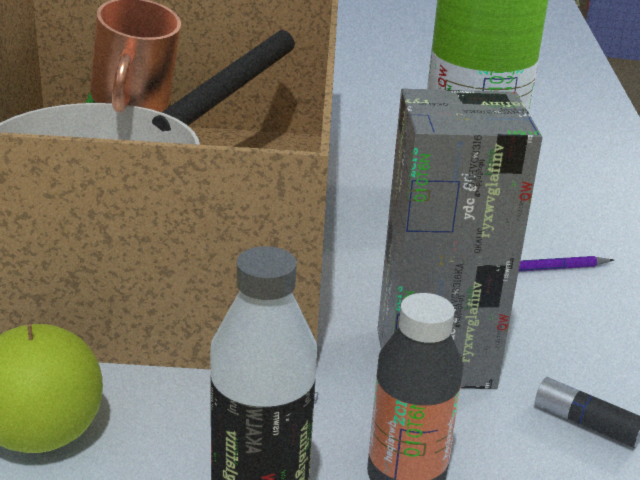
The camera is separated from the box at x=460, y=216 by 63.4 centimetres.
When the battery at x=589, y=411 and the spot at x=527, y=56 are compared by camera distance, the farther is the spot at x=527, y=56.
The distance between the lens and the bottle at x=416, y=394 is 57.0 centimetres.
Out of the spot at x=395, y=186 and the spot at x=539, y=3, closest to the camera is the spot at x=395, y=186.
The camera is separated from the spot at x=101, y=192 by 64.1 centimetres.
